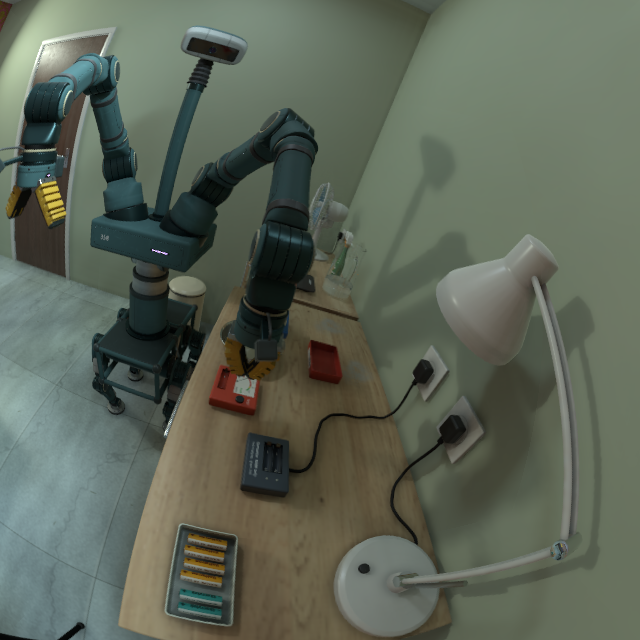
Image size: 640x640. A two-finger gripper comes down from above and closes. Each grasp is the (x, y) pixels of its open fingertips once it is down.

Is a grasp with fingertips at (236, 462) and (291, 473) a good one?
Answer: Yes

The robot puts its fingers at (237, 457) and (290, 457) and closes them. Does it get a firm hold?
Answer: Yes

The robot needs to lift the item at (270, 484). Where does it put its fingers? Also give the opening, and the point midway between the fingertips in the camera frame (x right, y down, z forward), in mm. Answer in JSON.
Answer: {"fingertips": [[236, 461], [292, 471]], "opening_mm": 90, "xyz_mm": [-87, 229, 396]}

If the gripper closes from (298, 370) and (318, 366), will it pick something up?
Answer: Yes

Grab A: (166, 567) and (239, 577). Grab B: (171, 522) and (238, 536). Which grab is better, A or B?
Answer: A

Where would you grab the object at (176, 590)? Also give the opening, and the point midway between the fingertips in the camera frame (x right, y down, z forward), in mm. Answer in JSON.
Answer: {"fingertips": [[166, 567], [239, 582]], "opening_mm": 90, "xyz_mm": [-140, 306, 219]}

